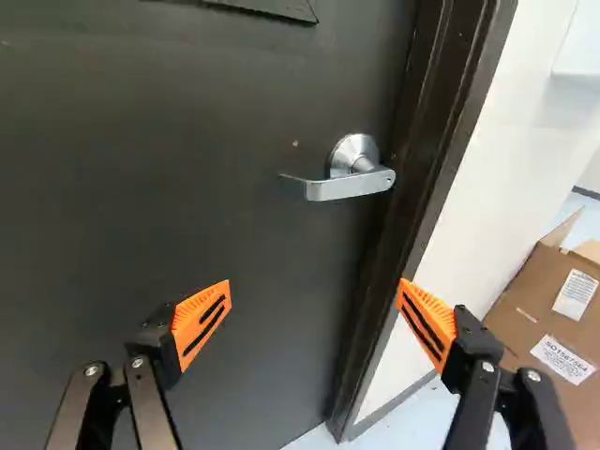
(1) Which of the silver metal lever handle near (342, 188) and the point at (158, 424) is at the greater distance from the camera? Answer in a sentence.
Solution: Of the silver metal lever handle near (342, 188) and the point at (158, 424), the more distant from the viewpoint is the silver metal lever handle near (342, 188).
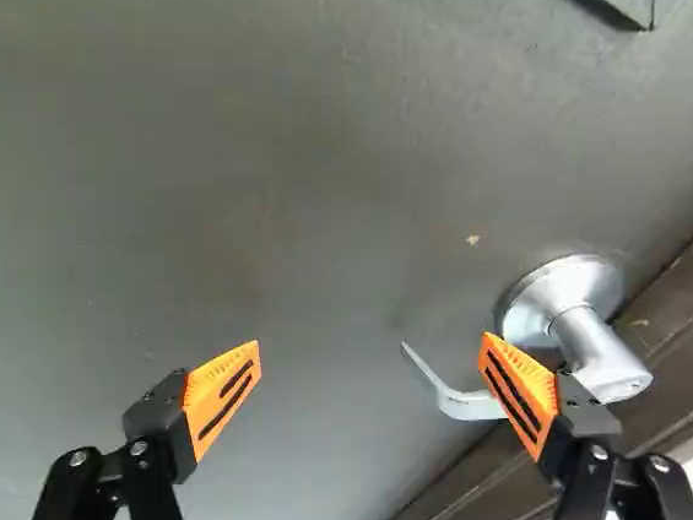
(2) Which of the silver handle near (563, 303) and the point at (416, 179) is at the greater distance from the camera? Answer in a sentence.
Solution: Of the silver handle near (563, 303) and the point at (416, 179), the more distant from the viewpoint is the silver handle near (563, 303).
